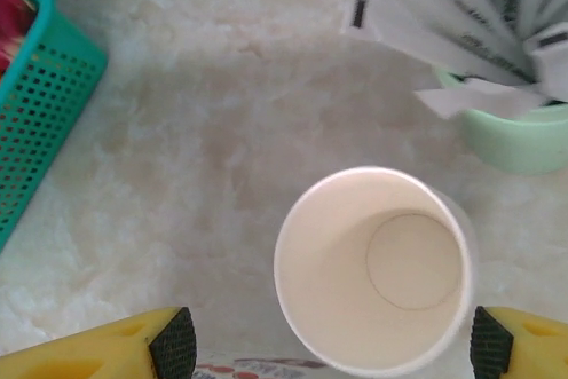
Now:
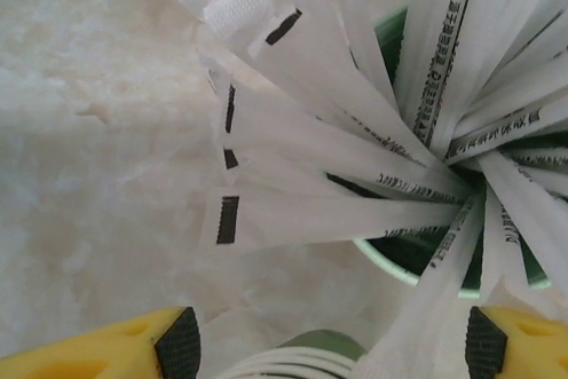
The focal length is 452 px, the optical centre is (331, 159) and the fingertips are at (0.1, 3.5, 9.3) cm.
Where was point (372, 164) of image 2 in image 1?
[461, 25]
